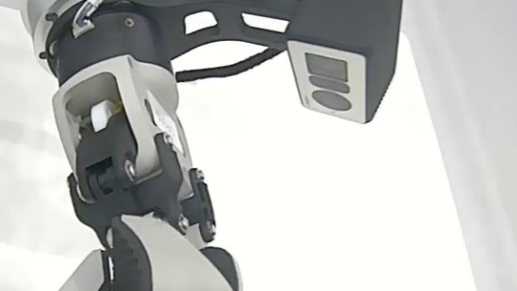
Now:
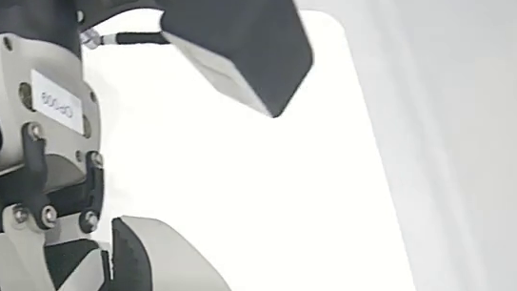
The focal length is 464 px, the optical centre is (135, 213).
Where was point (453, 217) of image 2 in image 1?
[499, 244]
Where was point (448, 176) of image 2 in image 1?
[495, 201]
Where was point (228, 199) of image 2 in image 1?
[281, 211]
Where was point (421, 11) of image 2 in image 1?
[470, 32]
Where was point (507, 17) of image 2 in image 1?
out of view
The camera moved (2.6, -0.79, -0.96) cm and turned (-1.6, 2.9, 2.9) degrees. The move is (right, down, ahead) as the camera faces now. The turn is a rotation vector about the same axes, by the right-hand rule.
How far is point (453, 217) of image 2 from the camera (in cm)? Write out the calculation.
Same point in image 1: (499, 244)
Lens distortion: too large to triangulate
Estimated depth ≈ 111.6 cm
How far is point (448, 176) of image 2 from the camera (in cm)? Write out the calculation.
Same point in image 1: (495, 201)
Lens distortion: too large to triangulate
Estimated depth ≈ 115.0 cm
